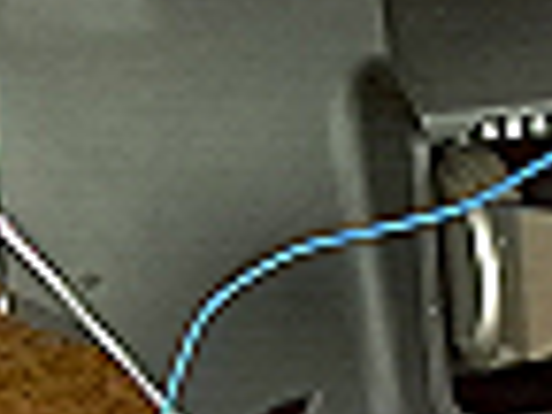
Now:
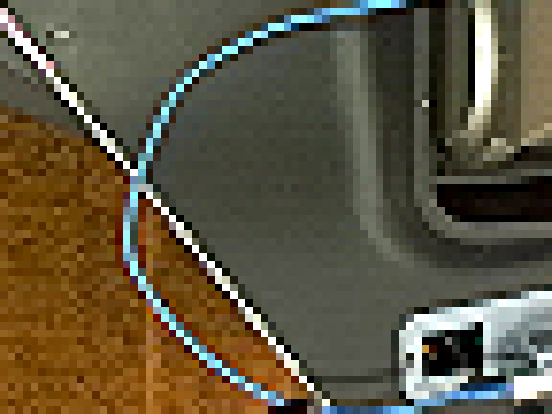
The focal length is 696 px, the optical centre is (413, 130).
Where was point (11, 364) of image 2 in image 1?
out of view
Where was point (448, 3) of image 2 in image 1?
[451, 225]
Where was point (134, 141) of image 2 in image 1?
[161, 372]
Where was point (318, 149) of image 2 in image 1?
[335, 361]
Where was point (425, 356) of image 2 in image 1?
out of view
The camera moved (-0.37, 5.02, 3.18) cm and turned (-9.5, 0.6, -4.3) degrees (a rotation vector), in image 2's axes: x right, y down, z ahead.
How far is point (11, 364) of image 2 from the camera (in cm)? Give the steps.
In image 1: out of view, so can't triangulate
Depth by eye: about 66.0 cm
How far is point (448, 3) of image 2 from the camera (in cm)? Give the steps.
In image 1: (451, 225)
Lens distortion: small
Without the rotation = (451, 225) rotated by (9.5, -0.6, 4.3) degrees = (441, 111)
Disparity in y = 111 - 3 = 108 px
Pixels from centre = 111 - 130 = -19 px
Depth = (focal length * move down - pixels from centre * move ahead) / disparity = (696 * 5.02 - (-19) * 3.18) / 108 = (3493.92 - (-60.42)) / 108 = 3554.34 / 108 = 32.9 cm
